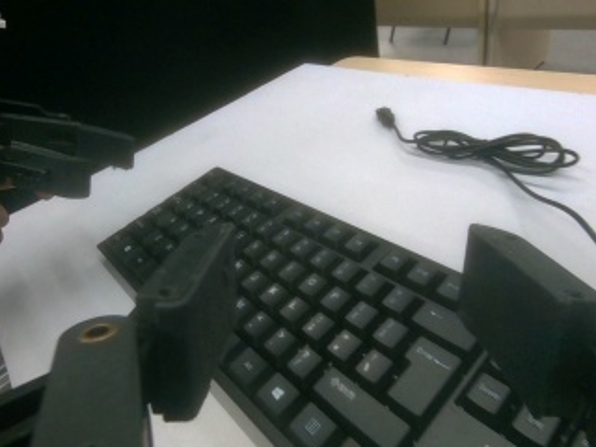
Can you tell how far the black keyboard at x=310, y=298 is from the camera?
[a] 11 cm
[b] 23 cm
[c] 46 cm
-> b
How far is the USB plug at x=384, y=114 away from the white table at x=310, y=131?
[a] 8 cm
[b] 4 cm
[c] 2 cm
[d] 17 cm
-> a
Please tell me whether the USB plug at x=384, y=114 or the surface at x=123, y=325 is farther from the camera.
[a] the USB plug at x=384, y=114
[b] the surface at x=123, y=325
-> a
Quick check: how far is the surface at x=559, y=47 from the black keyboard at x=310, y=298?
[a] 88 cm
[b] 222 cm
[c] 140 cm
-> b
Which is the more distant of the surface at x=313, y=243 and the white table at x=310, y=131?
[a] the white table at x=310, y=131
[b] the surface at x=313, y=243
-> a
